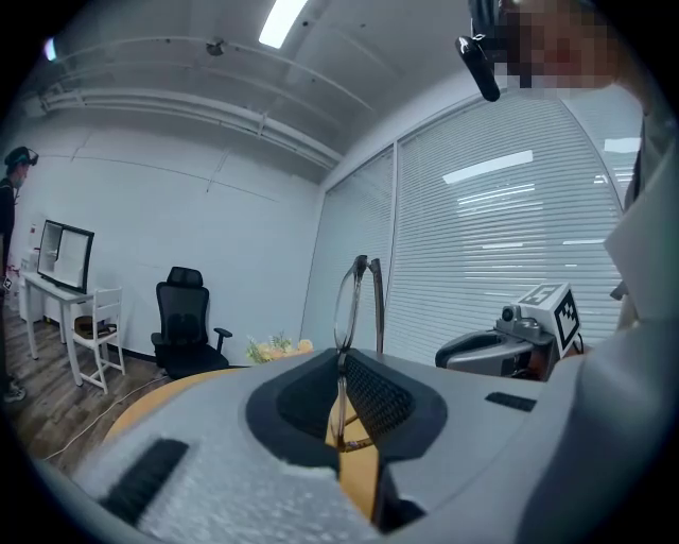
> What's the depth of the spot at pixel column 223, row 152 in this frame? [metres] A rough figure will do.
1.4 meters
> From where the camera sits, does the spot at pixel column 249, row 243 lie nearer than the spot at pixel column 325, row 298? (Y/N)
N
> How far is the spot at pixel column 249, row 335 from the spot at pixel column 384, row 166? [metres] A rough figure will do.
2.2 meters
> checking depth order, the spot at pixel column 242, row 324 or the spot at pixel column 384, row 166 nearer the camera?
the spot at pixel column 384, row 166
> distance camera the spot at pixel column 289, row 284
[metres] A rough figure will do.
1.9 meters
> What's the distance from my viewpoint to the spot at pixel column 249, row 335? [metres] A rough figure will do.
1.6 meters
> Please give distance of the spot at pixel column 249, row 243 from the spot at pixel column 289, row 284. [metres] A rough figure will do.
0.7 meters
